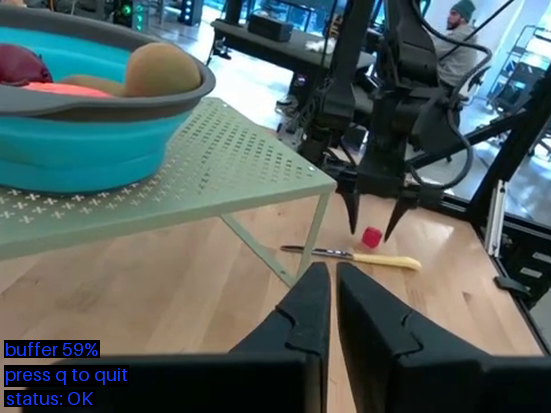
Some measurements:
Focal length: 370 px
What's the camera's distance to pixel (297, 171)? Approx. 373 mm
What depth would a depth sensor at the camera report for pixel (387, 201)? Approx. 732 mm
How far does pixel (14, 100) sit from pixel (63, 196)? Approx. 93 mm
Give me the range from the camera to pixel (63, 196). Approx. 246 mm
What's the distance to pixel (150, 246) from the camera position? Approx. 455 mm
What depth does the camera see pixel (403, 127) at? Approx. 459 mm
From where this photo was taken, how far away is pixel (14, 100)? Approx. 166 mm
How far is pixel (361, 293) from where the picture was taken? Approx. 82 mm
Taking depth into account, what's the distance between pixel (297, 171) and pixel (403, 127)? Approx. 174 mm
